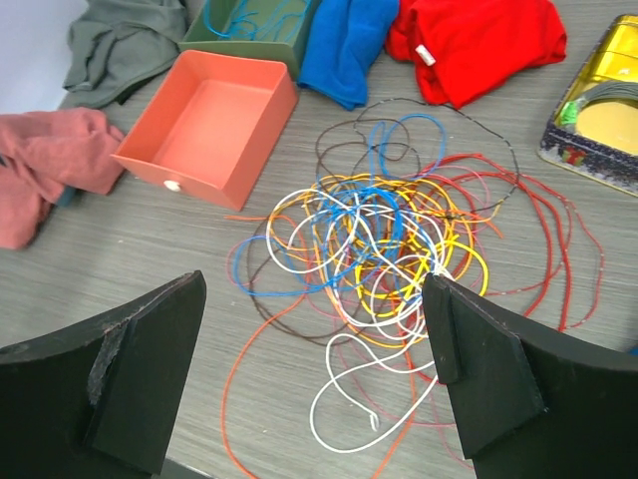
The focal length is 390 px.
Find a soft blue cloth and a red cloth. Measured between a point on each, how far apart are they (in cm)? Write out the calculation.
Soft blue cloth: pixel (349, 30), depth: about 50.2 cm
Red cloth: pixel (481, 42), depth: about 46.6 cm
Gap across the image: about 16.1 cm
Depth gap = 50.2 - 46.6 = 3.6 cm
Distance = sqrt(gap across the image^2 + depth gap^2) = sqrt(16.1^2 + 3.6^2) = 16.5 cm
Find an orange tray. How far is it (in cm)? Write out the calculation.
Location: (202, 140)
Opposite edges: (173, 191), (241, 58)
Size in the image = sqrt((241 - 173)^2 + (191 - 58)^2) = 149 px
Real size: about 20.8 cm
Depth = focal length * real size / size in the image = 390 * 20.8 / 149 = 54.4 cm
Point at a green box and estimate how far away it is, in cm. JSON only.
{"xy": [289, 50], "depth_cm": 51.7}
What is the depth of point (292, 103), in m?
0.539
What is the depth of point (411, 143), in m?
0.484
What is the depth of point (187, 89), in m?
0.591
